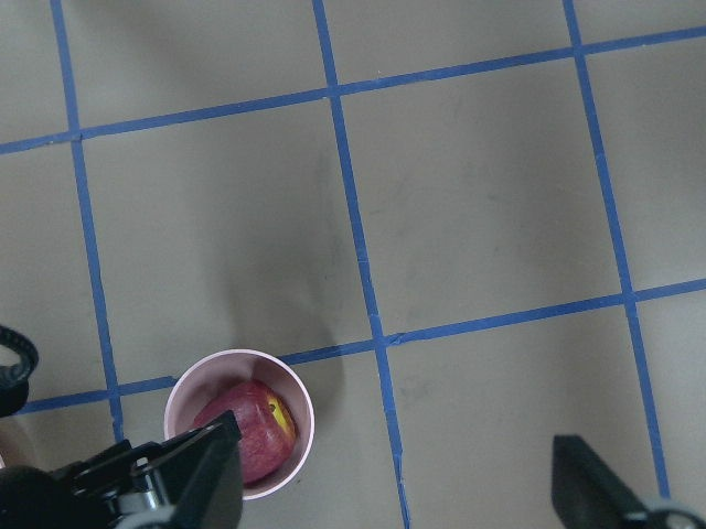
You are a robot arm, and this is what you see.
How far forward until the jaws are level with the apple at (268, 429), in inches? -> 9.1 in
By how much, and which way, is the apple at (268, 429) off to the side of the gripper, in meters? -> Left 0.082 m
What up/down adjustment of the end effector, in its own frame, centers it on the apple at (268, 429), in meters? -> Down 0.095 m
